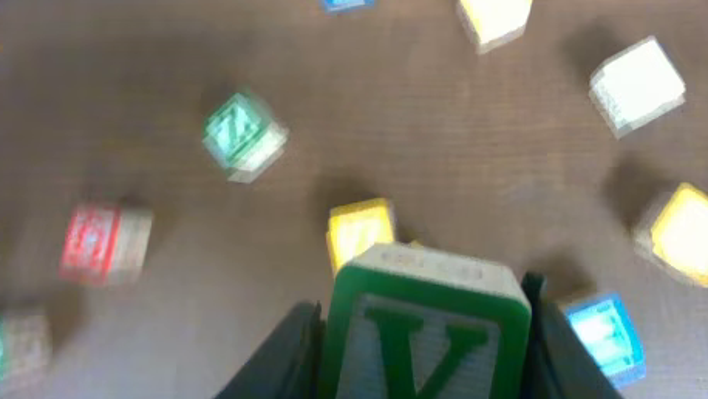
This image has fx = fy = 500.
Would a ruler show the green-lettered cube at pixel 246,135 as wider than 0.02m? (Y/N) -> Y
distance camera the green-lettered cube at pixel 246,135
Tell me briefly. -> The green-lettered cube at pixel 246,135 sits about 0.274m away.
